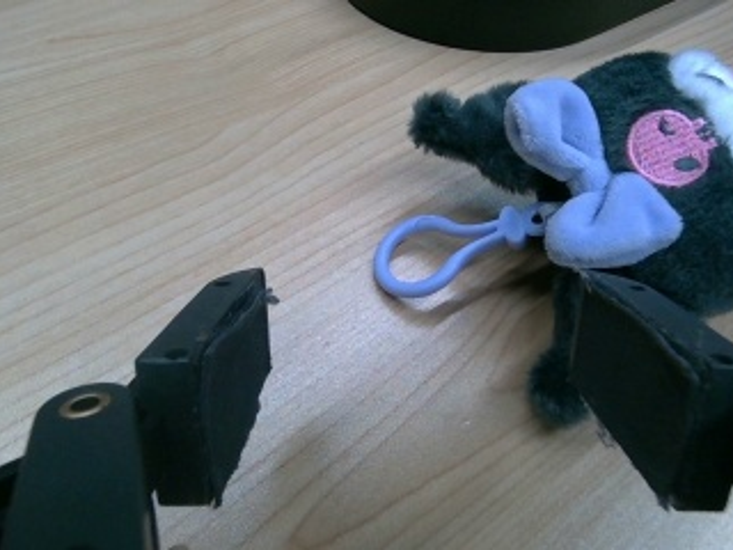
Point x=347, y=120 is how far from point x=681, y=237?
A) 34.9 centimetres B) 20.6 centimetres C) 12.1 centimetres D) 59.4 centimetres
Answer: C) 12.1 centimetres
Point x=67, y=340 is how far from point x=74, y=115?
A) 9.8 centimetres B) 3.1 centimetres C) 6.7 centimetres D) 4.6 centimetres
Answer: A) 9.8 centimetres
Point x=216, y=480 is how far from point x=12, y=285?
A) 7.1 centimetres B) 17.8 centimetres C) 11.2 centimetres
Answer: C) 11.2 centimetres
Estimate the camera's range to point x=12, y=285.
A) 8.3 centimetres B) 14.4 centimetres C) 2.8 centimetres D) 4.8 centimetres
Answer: B) 14.4 centimetres
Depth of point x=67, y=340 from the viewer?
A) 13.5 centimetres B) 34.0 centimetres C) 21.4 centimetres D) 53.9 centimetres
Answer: A) 13.5 centimetres
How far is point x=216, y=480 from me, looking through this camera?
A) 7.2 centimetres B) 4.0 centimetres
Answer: A) 7.2 centimetres
